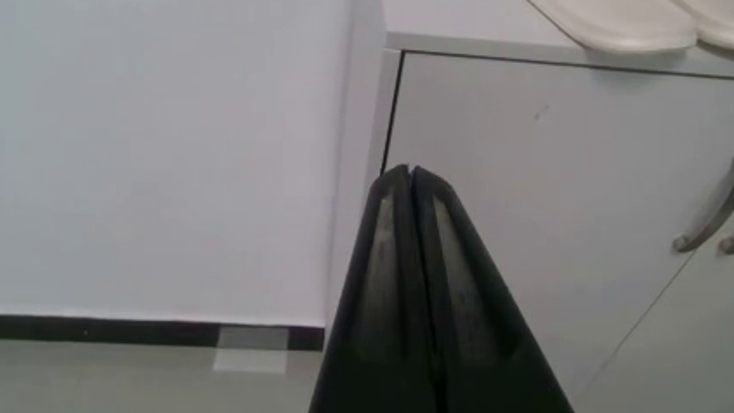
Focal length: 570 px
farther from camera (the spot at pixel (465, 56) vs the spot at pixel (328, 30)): the spot at pixel (328, 30)
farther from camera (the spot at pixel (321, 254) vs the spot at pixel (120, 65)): the spot at pixel (321, 254)
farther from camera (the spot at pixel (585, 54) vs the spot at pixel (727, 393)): the spot at pixel (727, 393)
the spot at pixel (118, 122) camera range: 67 cm
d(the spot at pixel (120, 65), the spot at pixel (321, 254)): 38 cm
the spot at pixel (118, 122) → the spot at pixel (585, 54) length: 56 cm
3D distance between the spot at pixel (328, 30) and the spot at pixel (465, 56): 33 cm
